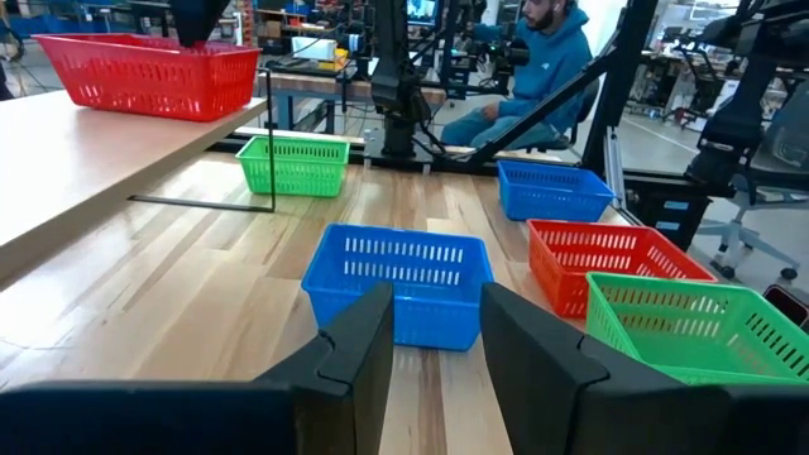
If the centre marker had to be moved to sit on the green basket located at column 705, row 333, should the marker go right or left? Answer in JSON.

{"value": "right"}

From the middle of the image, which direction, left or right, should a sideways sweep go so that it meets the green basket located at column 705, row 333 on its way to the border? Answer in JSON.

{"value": "right"}

